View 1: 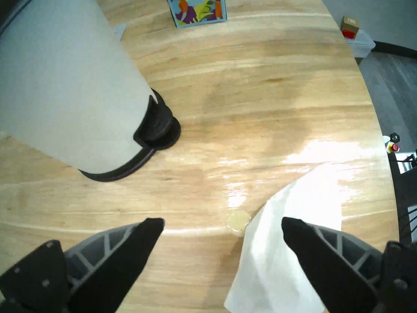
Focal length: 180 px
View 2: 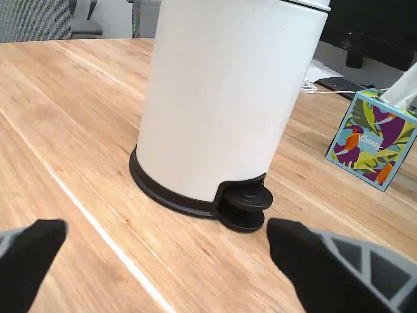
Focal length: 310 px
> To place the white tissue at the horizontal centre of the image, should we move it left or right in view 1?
left
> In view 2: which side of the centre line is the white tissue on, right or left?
right
